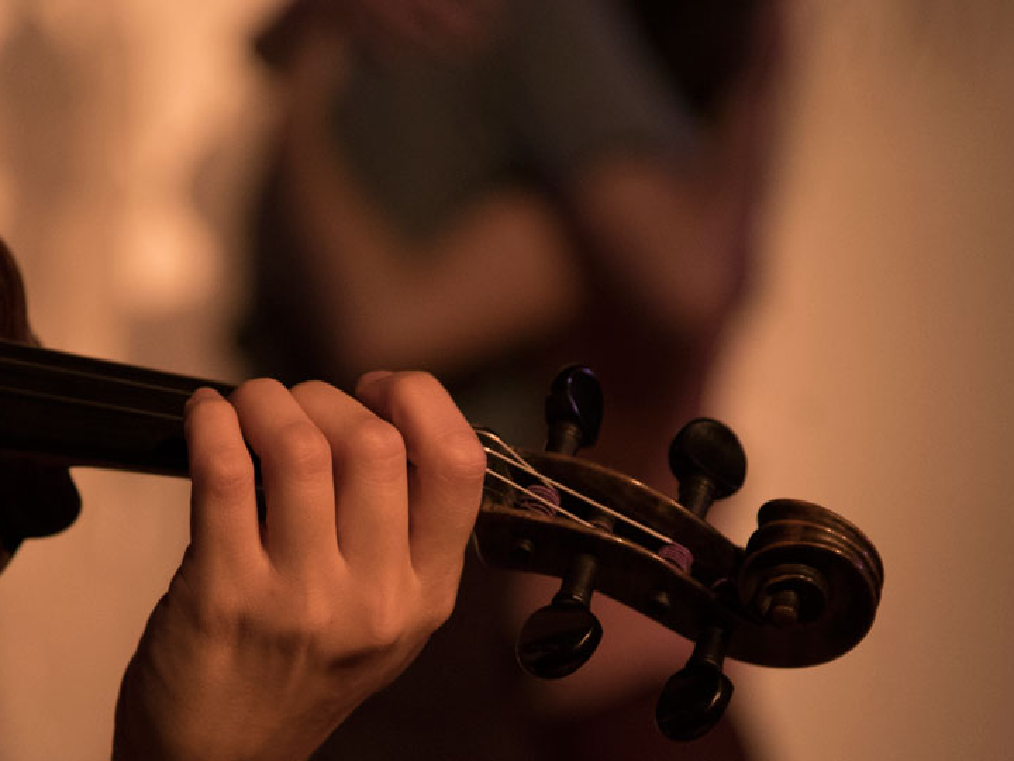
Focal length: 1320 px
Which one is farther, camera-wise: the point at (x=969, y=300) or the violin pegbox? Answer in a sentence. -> The point at (x=969, y=300) is farther.
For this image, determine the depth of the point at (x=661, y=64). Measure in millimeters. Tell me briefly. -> 486 mm.
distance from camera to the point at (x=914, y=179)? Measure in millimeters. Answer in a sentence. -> That's 436 mm.
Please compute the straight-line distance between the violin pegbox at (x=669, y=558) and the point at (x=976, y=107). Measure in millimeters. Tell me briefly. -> ~201 mm
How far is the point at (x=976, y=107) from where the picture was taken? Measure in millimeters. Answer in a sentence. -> That's 431 mm.
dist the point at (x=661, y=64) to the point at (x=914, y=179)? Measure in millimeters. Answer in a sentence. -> That's roughly 103 mm.
